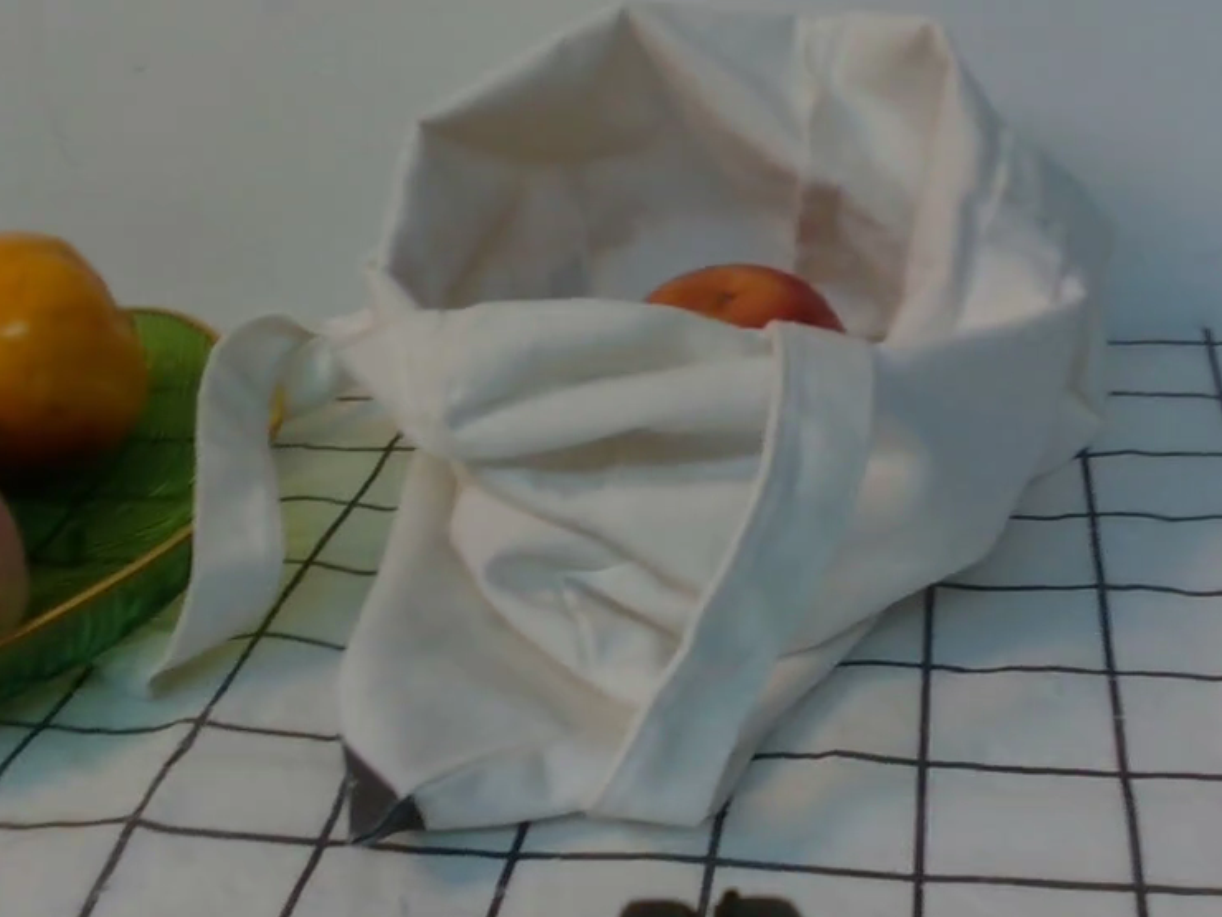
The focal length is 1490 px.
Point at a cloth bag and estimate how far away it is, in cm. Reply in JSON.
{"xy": [696, 484], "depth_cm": 37.1}
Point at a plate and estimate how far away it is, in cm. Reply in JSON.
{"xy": [108, 517], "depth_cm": 50.1}
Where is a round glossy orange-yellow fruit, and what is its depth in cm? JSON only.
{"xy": [20, 374], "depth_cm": 46.7}
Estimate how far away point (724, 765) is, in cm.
37.0
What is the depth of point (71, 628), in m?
0.41
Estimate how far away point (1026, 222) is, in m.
0.43
